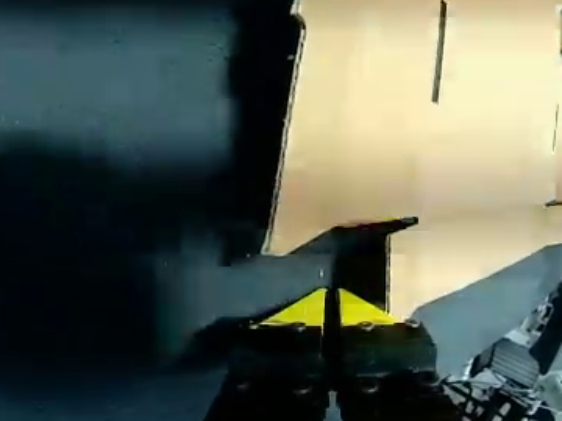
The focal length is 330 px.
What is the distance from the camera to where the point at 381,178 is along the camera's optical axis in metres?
0.105

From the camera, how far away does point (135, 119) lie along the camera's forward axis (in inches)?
2.66

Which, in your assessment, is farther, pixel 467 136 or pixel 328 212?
pixel 467 136

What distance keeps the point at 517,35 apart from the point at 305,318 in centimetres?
18.9

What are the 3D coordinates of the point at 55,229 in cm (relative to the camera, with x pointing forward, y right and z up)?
(6.4, -5.3, -0.6)

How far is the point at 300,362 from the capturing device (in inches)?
2.95

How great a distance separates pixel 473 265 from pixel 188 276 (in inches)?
5.43

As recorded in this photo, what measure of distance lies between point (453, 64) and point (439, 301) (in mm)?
117

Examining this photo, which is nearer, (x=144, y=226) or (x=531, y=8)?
(x=144, y=226)

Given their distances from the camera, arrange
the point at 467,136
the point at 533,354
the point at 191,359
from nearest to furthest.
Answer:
the point at 191,359, the point at 467,136, the point at 533,354

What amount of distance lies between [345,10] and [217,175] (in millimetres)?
58

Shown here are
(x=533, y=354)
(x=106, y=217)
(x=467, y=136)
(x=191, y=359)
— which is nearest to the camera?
(x=106, y=217)

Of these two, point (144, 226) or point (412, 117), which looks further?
point (412, 117)

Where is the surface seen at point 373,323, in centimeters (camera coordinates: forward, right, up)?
(8.5, 2.4, -3.2)

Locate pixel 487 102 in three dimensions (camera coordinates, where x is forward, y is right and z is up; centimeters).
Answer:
(12.8, 9.7, 5.0)

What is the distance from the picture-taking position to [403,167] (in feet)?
0.359

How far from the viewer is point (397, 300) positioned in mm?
119

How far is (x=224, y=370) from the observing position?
0.320 feet

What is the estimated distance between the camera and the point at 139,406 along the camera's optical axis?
3.37 inches

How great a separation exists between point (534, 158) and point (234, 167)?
0.208 m

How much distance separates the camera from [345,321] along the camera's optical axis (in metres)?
0.087

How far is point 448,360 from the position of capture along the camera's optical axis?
18.7 cm
